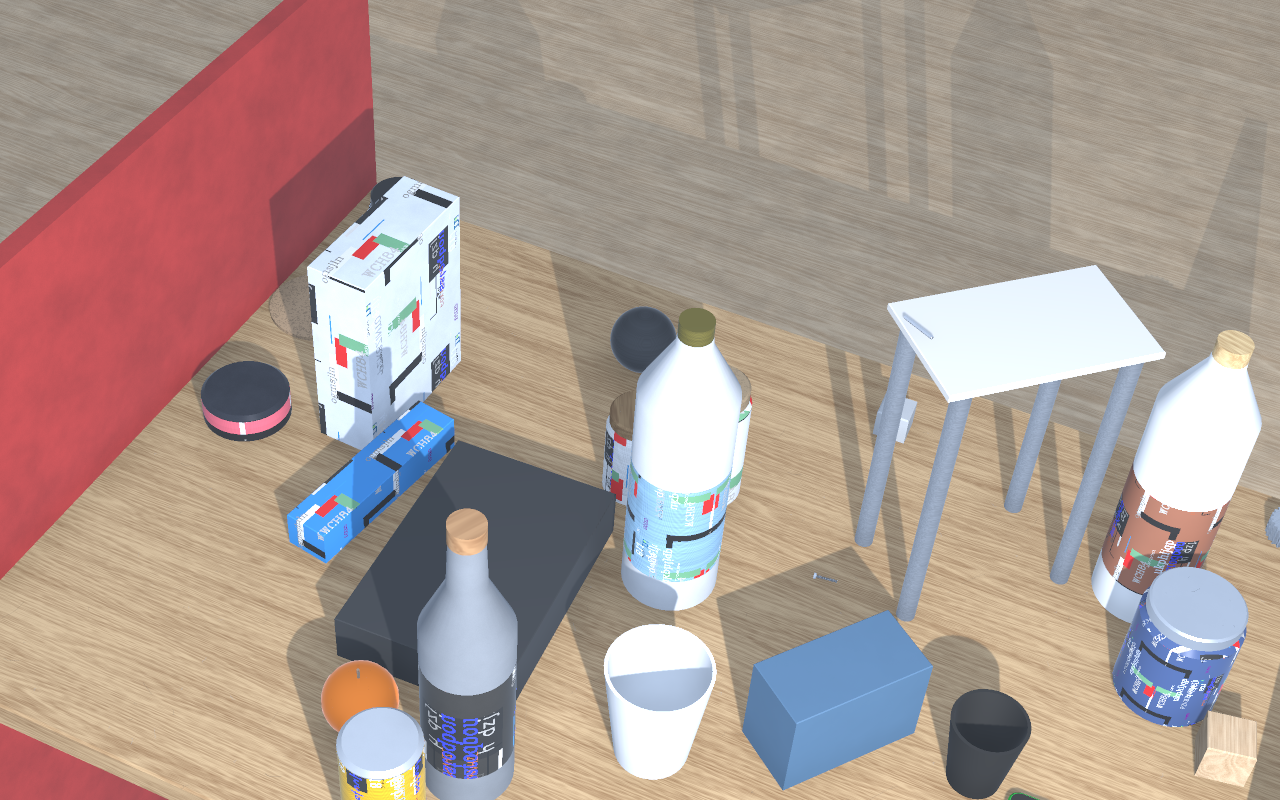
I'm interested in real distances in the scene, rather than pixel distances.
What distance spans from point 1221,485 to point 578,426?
61.4 cm

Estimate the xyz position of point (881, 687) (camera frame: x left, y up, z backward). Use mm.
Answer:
(-196, -233, -1465)

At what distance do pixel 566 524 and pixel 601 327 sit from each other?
0.33 metres

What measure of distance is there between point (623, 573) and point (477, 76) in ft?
6.21

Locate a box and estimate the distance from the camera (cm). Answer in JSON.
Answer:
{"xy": [523, 551], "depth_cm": 160.1}

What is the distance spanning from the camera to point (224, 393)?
1744 millimetres

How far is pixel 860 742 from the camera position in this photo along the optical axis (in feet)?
4.95

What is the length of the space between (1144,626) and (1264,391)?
1.47 metres

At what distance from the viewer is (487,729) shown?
1401 mm

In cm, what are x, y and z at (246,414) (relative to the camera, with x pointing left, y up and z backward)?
(37.6, -1.4, -172.5)

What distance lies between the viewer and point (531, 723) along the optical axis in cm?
153.2

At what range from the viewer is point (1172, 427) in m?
1.50

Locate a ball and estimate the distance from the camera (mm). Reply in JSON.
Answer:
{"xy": [641, 337], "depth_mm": 1805}

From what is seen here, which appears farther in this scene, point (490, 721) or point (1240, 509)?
point (1240, 509)

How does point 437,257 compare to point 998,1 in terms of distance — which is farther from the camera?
point 998,1

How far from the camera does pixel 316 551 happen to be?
5.381ft

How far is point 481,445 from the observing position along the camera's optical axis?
1.76 meters

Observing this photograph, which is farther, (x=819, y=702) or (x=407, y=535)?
(x=407, y=535)

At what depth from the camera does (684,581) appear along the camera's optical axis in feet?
5.26
